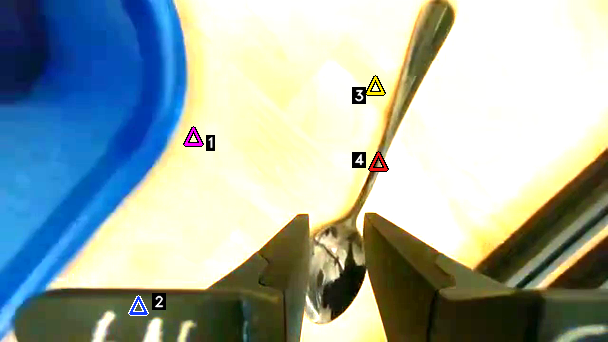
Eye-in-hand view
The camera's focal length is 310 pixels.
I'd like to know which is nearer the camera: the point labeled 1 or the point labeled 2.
The point labeled 2.
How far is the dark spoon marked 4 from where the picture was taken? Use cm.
16.7 centimetres.
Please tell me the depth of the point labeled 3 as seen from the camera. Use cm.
15.5 centimetres.
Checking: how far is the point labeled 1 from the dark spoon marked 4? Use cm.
9.7 centimetres.
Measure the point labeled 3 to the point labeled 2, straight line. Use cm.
14.5 centimetres.
